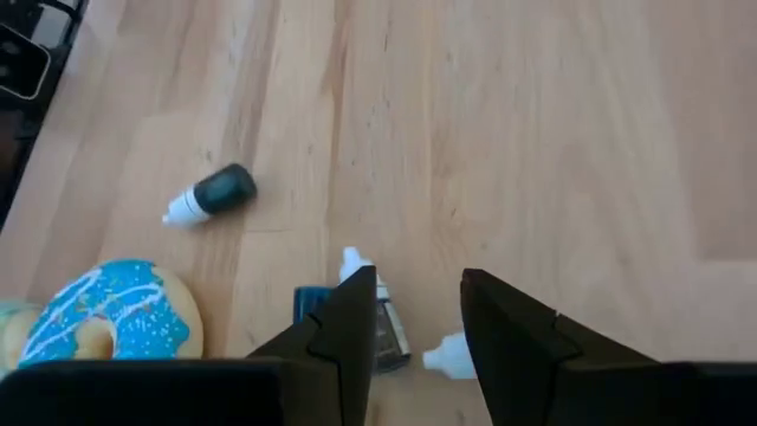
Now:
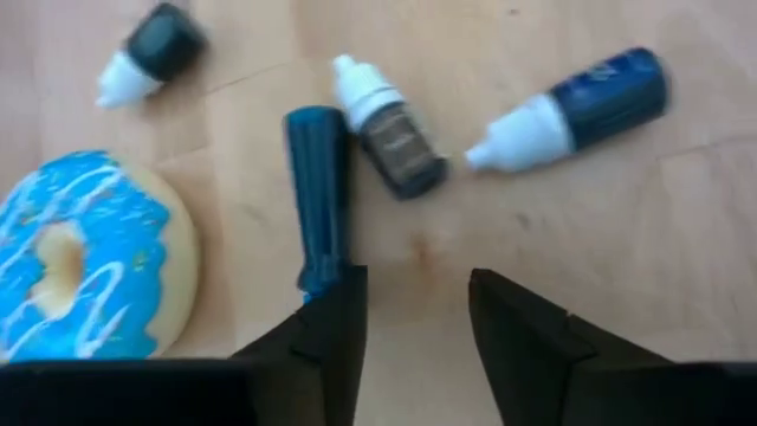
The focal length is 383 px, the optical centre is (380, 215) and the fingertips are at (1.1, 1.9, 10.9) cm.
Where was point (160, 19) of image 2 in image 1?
[226, 176]
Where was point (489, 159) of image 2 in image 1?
[438, 365]
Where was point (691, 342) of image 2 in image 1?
out of view
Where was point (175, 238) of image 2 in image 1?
[187, 353]
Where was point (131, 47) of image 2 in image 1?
[200, 192]
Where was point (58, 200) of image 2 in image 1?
[109, 301]
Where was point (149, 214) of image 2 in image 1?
[174, 333]
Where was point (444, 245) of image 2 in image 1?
[395, 420]
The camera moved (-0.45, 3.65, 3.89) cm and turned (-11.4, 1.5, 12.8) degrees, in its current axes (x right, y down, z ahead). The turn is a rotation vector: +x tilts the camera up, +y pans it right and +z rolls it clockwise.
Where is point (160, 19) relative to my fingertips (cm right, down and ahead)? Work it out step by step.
In image 1: (226, 176)
Lens distortion: small
Without the rotation = (226, 176) rotated by (11.4, -1.5, -12.8) degrees = (195, 135)
Parallax in y = 135 - 19 = 116 px
Pixels from centre = 135 - 215 = -80 px
Depth = (focal length * move down - pixels from centre * move ahead) / parallax = (383 * 3.65 - (-80) * 3.89) / 116 = (1397.95 - (-311.2)) / 116 = 1709.15 / 116 = 14.7 cm
Right of the camera ≈ -8.6 cm
Down from the camera ≈ -7.6 cm
From the fingertips = (right, down, depth) - fingertips = (-8.6, -7.6, 14.7) - (1.1, 1.9, 10.9) = (-9.7, -9.5, 3.8) cm
Would closing now pinch that exact spot? no
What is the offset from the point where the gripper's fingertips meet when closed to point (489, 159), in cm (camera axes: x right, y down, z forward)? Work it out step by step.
In image 1: (438, 365)
Lens distortion: small
Without the rotation = (438, 365) rotated by (11.4, -1.5, -12.8) degrees = (447, 268)
Parallax in y = 268 - 159 = 109 px
Pixels from centre = 268 - 215 = 53 px
Depth = (focal length * move down - pixels from centre * move ahead) / parallax = (383 * 3.65 - 53 * 3.89) / 109 = (1397.95 - 206.17) / 109 = 1191.78 / 109 = 10.9 cm
Right of the camera = (x - centre x) * depth / focal length = (489 - 380) * 10.9 / 383 = 3.1 cm
Down from the camera = (y - centre y) * depth / focal length = (159 - 215) * 10.9 / 383 = -1.6 cm
From the fingertips = (right, down, depth) - fingertips = (3.1, -1.6, 10.9) - (1.1, 1.9, 10.9) = (2.0, -3.5, 0.0) cm
Would closing now pinch that exact spot? no
